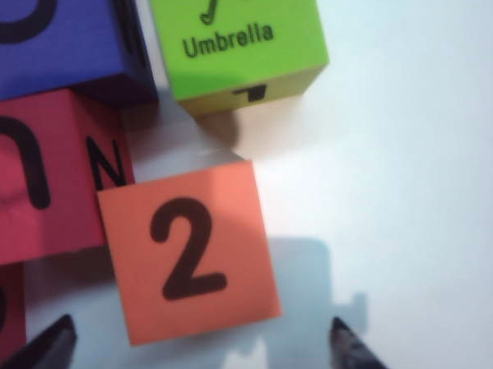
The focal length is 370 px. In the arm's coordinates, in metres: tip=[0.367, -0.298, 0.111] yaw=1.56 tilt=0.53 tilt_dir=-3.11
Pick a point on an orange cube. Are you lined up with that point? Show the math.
Orange cube: at (189, 252)
Spot straight below the gripper: (208, 303)
Error right in the picture ≈ -0.007 m
Error up in the picture ≈ 0.016 m
Picture right, in the arm's axes = (cos(yaw), sin(yaw)) = (cos(1.56), sin(1.56)) = (0.011, 1.000)
Picture up, in the arm's axes = (-sin(yaw), cos(yaw)) = (-1.000, 0.011)
Move = error right · picture right + error up · picture up = -0.007 · (0.011, 1.000) + 0.016 · (-1.000, 0.011) = (-0.016, -0.007) m
New position = tip + move = (0.367, -0.298) + (-0.016, -0.007) = (0.351, -0.305) m
Distance to move = √((-0.016)² + (-0.007)²) = 0.017 m
Lined up (within 0.02 m)? 0.017 < 0.02, so yes
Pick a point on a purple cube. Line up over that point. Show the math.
Purple cube: at (44, 36)
Spot straight below the gripper: (208, 303)
Error right in the picture ≈ -0.053 m
Error up in the picture ≈ 0.081 m
Picture right, in the arm's axes = (cos(yaw), sin(yaw)) = (cos(1.56), sin(1.56)) = (0.011, 1.000)
Picture up, in the arm's axes = (-sin(yaw), cos(yaw)) = (-1.000, 0.011)
Move = error right · picture right + error up · picture up = -0.053 · (0.011, 1.000) + 0.081 · (-1.000, 0.011) = (-0.082, -0.052) m
New position = tip + move = (0.367, -0.298) + (-0.082, -0.052) = (0.285, -0.350) m
Distance to move = √((-0.082)² + (-0.052)²) = 0.097 m
Already lined up (within 0.02 m)? 0.097 ≥ 0.02, so no
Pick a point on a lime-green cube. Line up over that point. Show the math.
Lime-green cube: at (238, 44)
Spot straight below the gripper: (208, 303)
Error right in the picture ≈ 0.007 m
Error up in the picture ≈ 0.081 m
Picture right, in the arm's axes = (cos(yaw), sin(yaw)) = (cos(1.56), sin(1.56)) = (0.011, 1.000)
Picture up, in the arm's axes = (-sin(yaw), cos(yaw)) = (-1.000, 0.011)
Move = error right · picture right + error up · picture up = 0.007 · (0.011, 1.000) + 0.081 · (-1.000, 0.011) = (-0.081, 0.008) m
New position = tip + move = (0.367, -0.298) + (-0.081, 0.008) = (0.286, -0.290) m
Distance to move = √((-0.081)² + 0.008²) = 0.081 m
Already lined up (within 0.02 m)? 0.081 ≥ 0.02, so no
